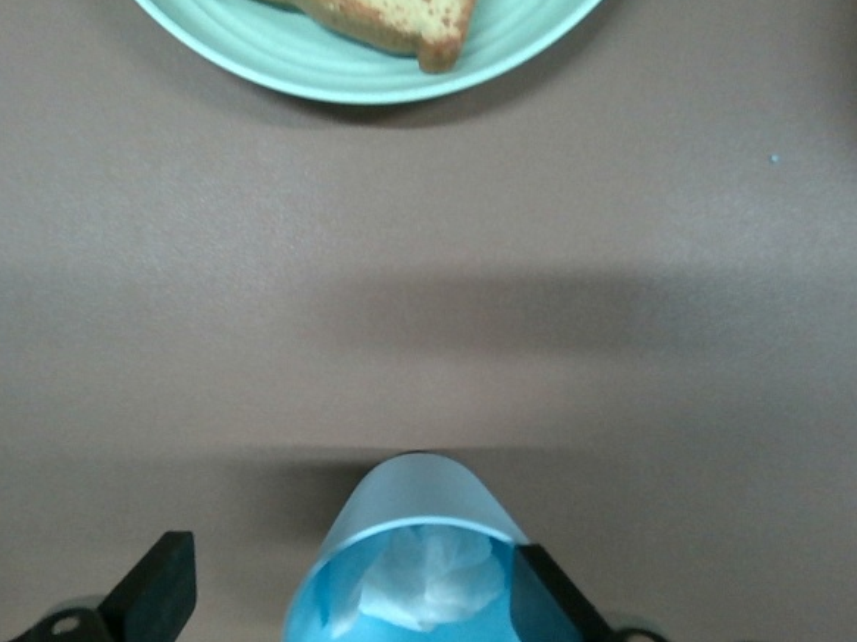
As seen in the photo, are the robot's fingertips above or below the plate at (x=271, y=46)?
below
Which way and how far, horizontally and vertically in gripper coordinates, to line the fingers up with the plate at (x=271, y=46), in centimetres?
left by 3.1, then up by 16.5
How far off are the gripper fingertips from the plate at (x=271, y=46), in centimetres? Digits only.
17.4
